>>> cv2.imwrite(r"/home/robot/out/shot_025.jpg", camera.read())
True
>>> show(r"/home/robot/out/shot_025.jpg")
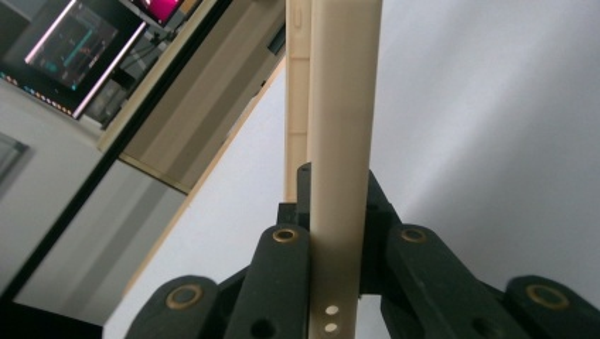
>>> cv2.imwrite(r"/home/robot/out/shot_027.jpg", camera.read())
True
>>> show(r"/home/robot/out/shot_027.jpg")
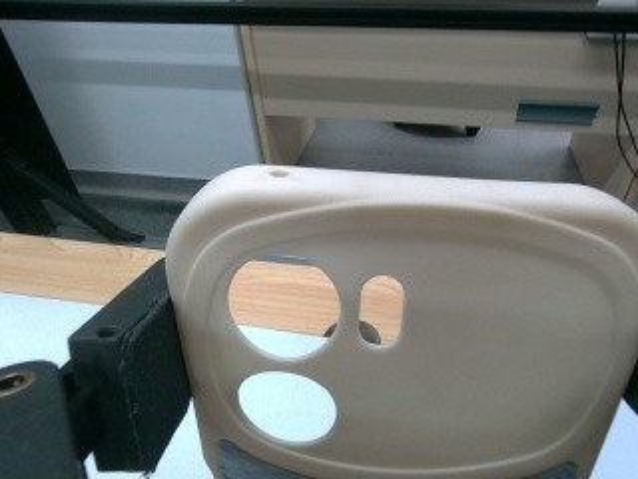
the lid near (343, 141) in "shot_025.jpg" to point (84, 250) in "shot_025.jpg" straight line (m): 1.57
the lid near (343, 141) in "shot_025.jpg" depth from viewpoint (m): 0.07
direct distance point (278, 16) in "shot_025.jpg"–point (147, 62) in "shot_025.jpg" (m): 1.05
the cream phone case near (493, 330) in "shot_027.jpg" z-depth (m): 0.07
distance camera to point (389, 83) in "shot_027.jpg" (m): 1.25
